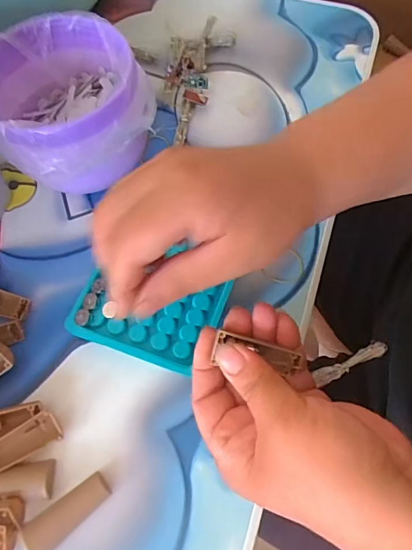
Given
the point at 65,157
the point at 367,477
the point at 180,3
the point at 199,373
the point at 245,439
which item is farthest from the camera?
the point at 180,3

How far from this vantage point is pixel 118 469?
10.31 inches

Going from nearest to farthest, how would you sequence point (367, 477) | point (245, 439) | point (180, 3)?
point (367, 477) → point (245, 439) → point (180, 3)

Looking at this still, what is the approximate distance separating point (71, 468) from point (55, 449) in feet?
0.052

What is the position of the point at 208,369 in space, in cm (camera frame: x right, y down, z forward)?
(0.1, 5.3, 24.1)

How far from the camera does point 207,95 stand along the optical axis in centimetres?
36.9

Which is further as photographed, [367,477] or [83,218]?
[83,218]

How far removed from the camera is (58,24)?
29.8 cm

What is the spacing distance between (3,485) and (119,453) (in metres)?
0.067

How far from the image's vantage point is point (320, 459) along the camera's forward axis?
177 millimetres

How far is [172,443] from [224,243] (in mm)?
141

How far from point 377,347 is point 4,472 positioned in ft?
0.794

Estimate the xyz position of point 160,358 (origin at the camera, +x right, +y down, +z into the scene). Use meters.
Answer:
(-0.029, 0.053, 0.272)

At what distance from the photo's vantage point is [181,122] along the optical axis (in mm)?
356

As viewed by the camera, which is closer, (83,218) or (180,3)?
(83,218)

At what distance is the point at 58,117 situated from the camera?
12.87 inches

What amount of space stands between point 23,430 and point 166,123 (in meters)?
0.256

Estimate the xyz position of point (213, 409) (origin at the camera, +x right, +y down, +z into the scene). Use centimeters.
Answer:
(0.4, 7.2, 22.9)

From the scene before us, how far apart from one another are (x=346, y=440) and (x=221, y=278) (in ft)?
0.297

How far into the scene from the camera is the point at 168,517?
0.252m

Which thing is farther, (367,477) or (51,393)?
(51,393)

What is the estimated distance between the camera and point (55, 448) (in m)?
0.270

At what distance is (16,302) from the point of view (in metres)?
0.301
